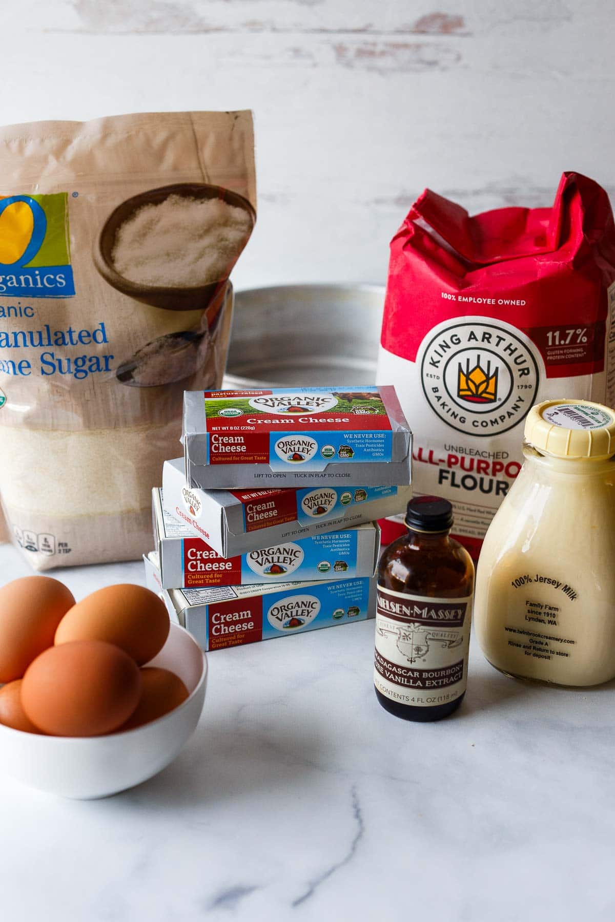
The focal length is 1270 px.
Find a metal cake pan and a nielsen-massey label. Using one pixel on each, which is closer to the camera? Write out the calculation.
Metal cake pan: pixel (304, 336), depth: about 111.1 cm
Nielsen-massey label: pixel (422, 647), depth: about 65.5 cm
Depths: 65.5 < 111.1
Closer: nielsen-massey label
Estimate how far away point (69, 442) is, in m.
0.802
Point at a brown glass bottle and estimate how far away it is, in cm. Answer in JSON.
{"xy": [424, 616], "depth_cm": 64.9}
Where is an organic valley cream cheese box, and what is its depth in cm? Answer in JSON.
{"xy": [271, 510], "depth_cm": 71.0}
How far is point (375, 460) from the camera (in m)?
0.713
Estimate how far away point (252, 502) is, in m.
0.703
